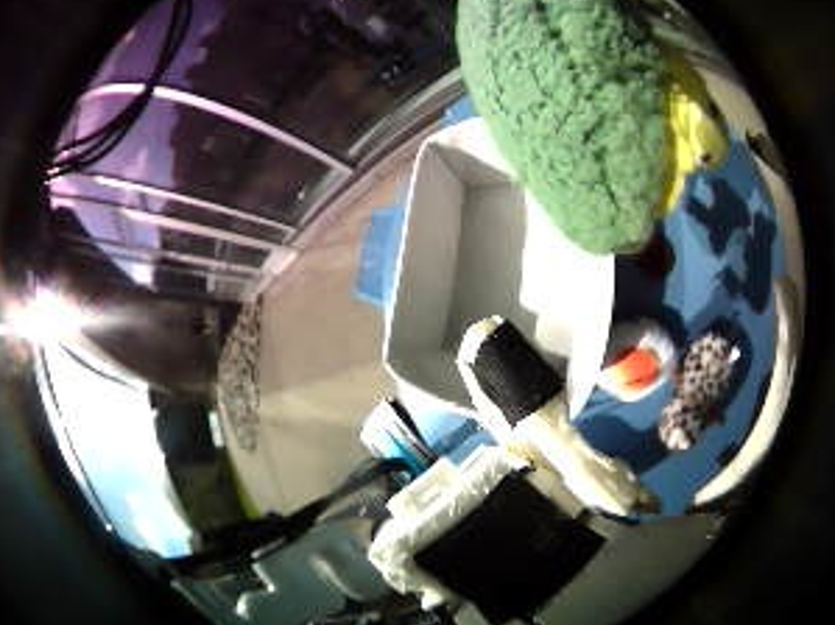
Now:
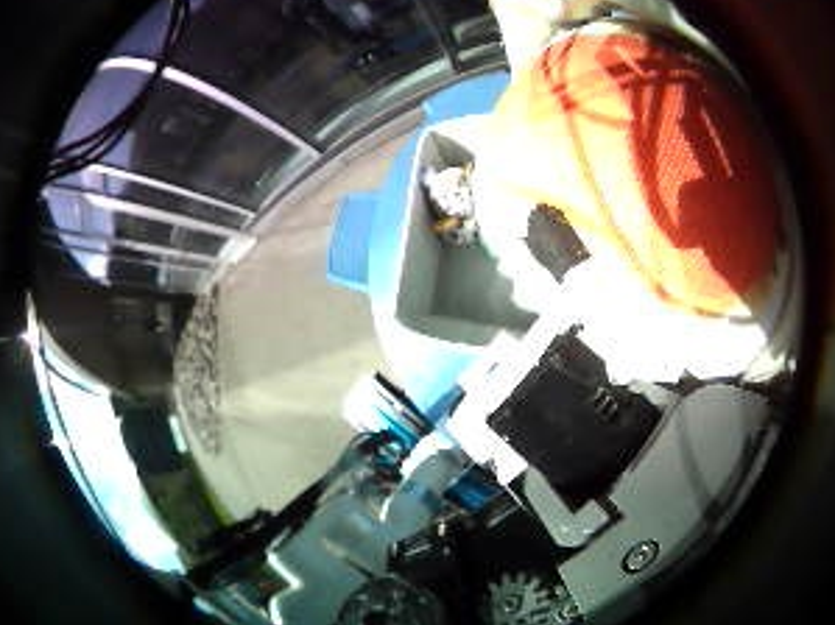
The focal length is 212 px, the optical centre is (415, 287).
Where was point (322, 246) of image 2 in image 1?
[355, 263]
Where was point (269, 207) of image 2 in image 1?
[308, 223]
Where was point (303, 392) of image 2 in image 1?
[335, 401]
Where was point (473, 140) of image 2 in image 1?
[483, 149]
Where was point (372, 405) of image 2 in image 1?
[387, 431]
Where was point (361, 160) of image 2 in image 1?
[393, 174]
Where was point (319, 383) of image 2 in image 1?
[351, 395]
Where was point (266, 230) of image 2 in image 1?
[307, 244]
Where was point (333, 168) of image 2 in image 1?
[367, 184]
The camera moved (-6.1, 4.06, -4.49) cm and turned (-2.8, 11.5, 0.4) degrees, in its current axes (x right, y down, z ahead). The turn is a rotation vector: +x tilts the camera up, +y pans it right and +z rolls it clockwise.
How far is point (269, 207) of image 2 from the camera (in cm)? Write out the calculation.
Same point in image 1: (308, 223)
Lens distortion: too large to triangulate
Depth ≈ 192.4 cm
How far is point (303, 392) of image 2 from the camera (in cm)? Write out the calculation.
Same point in image 1: (335, 401)
Lens distortion: too large to triangulate
Depth ≈ 169.8 cm
